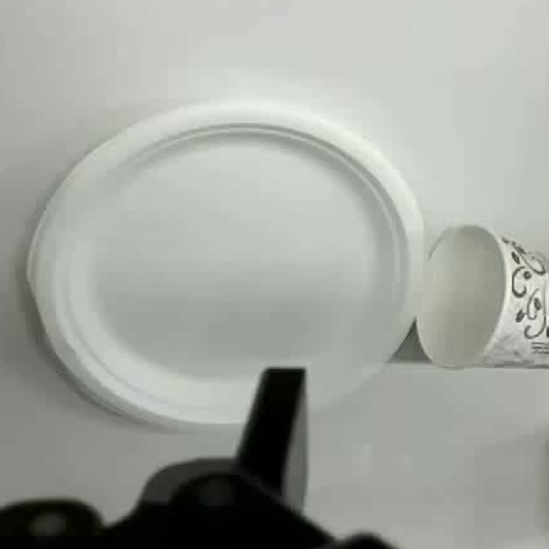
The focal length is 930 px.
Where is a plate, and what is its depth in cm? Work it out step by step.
Location: (227, 249)
Opposite edges: (37, 306), (419, 216)
Apparent size = √((419 - 37)² + (306 - 216)²) = 392 px
True size ≈ 22.2 cm
Depth = focal length × true size / apparent size = 930 × 22.2 / 392 = 52.7 cm
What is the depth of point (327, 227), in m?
0.547
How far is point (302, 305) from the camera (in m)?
0.572
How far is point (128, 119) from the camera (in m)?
0.486
